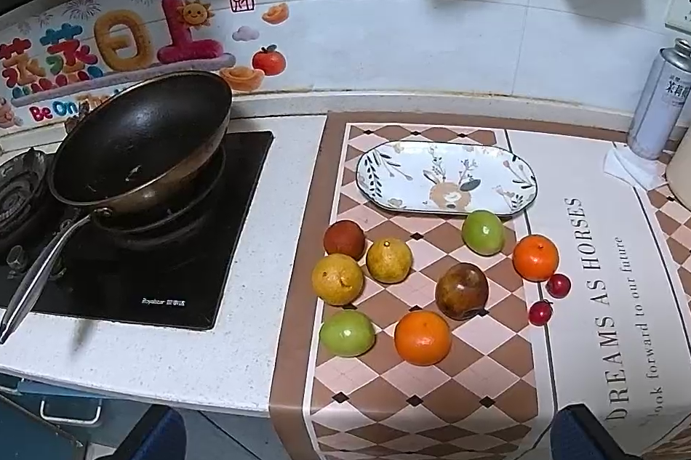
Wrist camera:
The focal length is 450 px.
Input: If a sorter got both items wrong, which would it have put in the 'small' bin: the yellow fruit near column 336, row 277 or the plate near column 397, row 175? Answer in JSON.
Output: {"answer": "the plate"}
Input: Would a positive result for the width of the plate near column 397, row 175 minus the width of the yellow fruit near column 336, row 277 indicate a calculation mistake? Answer in JSON.
Output: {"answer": "no"}
Input: If this photo were mirrored left-to-right, would the black wok appear on the right or left of the yellow fruit near column 336, row 277? Answer in JSON.
Output: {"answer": "right"}
Input: Which side of the black wok is the inner side, facing the yellow fruit near column 336, row 277, in the image, right or left? Answer in JSON.
Output: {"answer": "right"}
Input: Treated as a south-up map, would the black wok lie to the north of the yellow fruit near column 336, row 277? Answer in JSON.
Output: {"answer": "no"}
